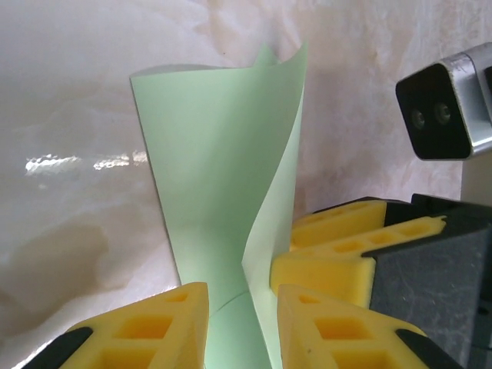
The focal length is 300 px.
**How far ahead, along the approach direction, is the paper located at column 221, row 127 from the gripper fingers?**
5.2 centimetres

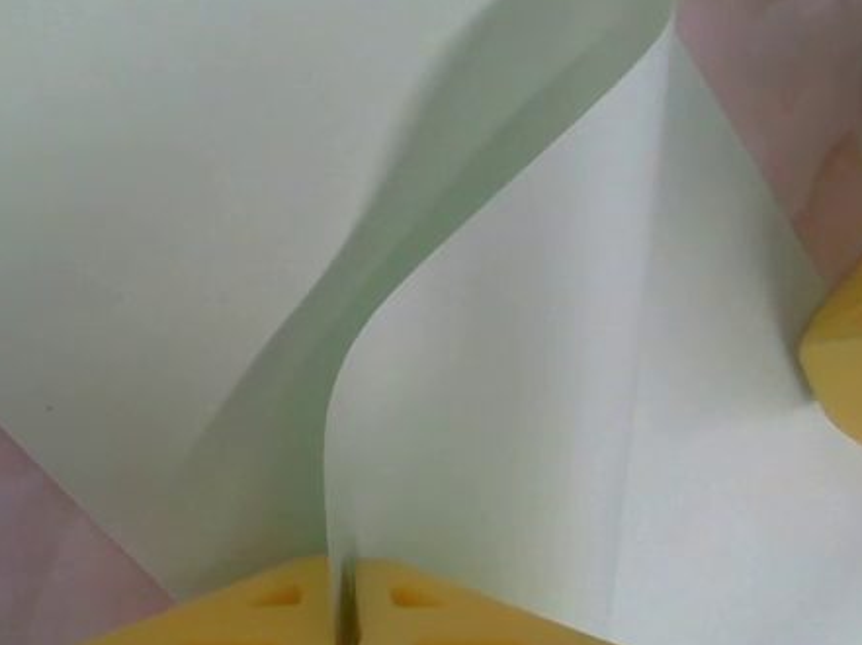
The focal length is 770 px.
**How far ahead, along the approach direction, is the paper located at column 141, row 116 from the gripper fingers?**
1.6 centimetres

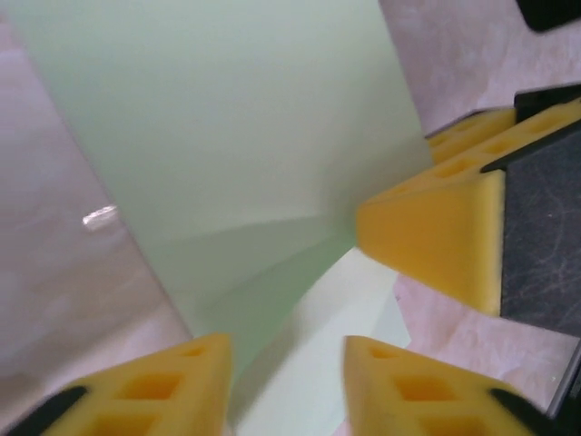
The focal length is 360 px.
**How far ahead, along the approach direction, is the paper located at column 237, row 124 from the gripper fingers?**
6.2 centimetres

